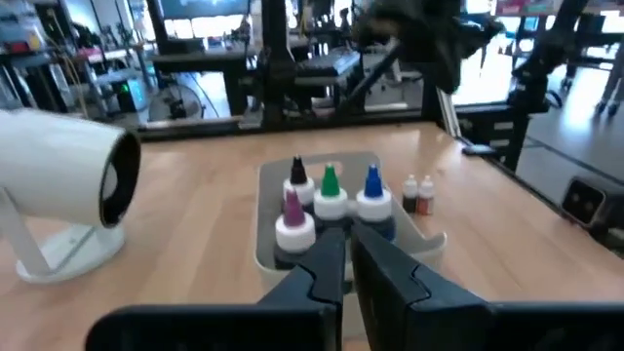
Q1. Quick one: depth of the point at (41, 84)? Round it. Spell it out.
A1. Three hundred thirty-four centimetres

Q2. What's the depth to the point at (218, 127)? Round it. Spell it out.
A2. Seventy-four centimetres

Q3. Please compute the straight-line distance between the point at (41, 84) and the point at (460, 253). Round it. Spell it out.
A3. Four hundred forty-four centimetres

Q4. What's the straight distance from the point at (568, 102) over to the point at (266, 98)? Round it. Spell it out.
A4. Four hundred forty-three centimetres

